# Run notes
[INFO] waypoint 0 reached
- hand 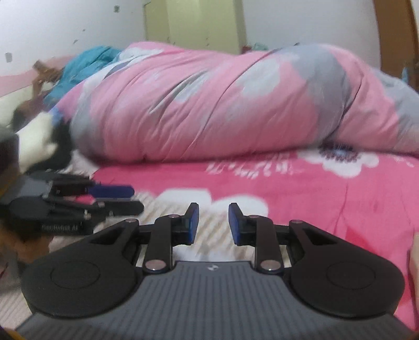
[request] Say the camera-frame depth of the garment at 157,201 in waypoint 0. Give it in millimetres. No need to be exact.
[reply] 325 mm
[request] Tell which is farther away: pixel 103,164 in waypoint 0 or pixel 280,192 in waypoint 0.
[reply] pixel 103,164 in waypoint 0
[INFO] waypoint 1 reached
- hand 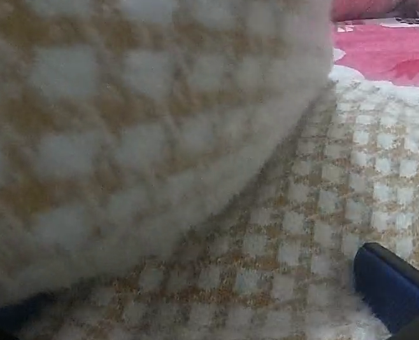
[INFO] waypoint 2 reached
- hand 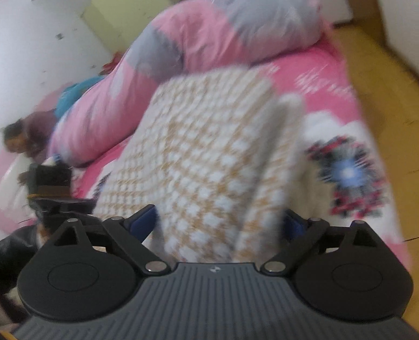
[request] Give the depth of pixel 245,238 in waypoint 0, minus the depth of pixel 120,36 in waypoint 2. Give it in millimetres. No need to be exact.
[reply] -1758 mm
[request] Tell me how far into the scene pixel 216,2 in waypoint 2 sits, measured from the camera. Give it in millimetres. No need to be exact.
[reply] 485 mm
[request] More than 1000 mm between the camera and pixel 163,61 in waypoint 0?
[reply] no
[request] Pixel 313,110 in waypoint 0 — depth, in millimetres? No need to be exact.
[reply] 374 mm
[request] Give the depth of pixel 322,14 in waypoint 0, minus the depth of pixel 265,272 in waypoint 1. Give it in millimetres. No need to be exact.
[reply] 1299 mm
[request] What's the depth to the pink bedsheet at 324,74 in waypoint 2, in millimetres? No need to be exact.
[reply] 367 mm
